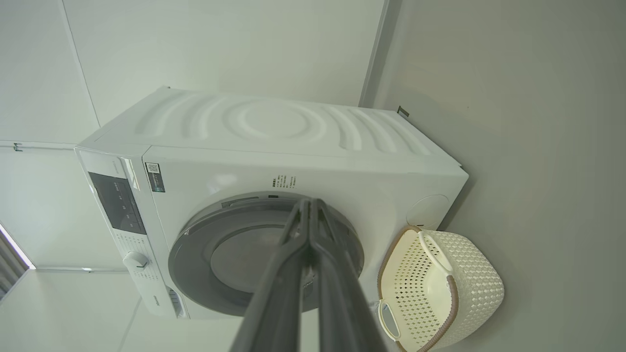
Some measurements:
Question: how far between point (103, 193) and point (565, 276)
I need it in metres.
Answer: About 0.741 metres

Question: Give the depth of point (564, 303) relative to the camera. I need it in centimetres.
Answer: About 33.4 centimetres

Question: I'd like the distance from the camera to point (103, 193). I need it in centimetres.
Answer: About 40.8 centimetres

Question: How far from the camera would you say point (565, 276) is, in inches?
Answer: About 13.1 inches

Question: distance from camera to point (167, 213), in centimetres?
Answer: About 41.9 centimetres

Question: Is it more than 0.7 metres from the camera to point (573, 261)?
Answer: No

